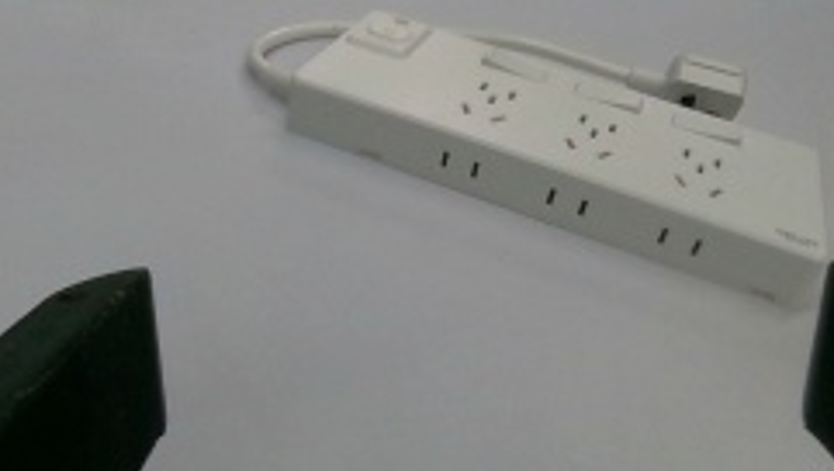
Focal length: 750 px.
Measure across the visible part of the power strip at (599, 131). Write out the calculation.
True span ≈ 25.3 cm
Edges: (299, 28), (823, 208)
Apparent span = √((823 - 299)² + (208 - 28)²) = 554 px
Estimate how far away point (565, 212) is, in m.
0.289
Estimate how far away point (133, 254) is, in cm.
24.8
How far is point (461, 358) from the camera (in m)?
0.234
